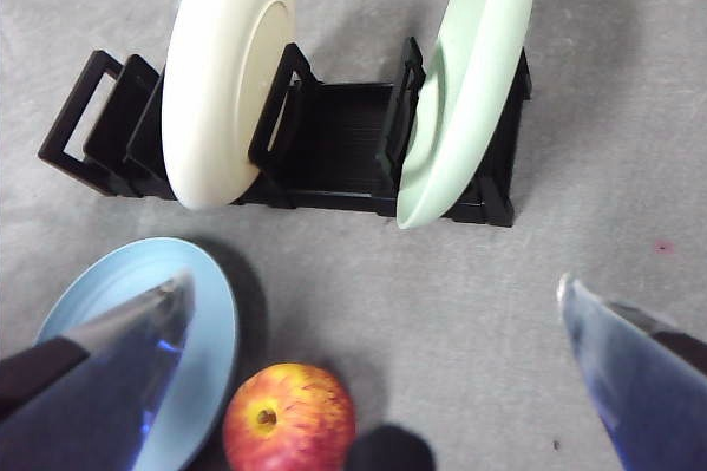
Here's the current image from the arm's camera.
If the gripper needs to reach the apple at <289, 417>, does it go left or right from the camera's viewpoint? left
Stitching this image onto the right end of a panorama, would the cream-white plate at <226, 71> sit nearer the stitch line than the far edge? yes
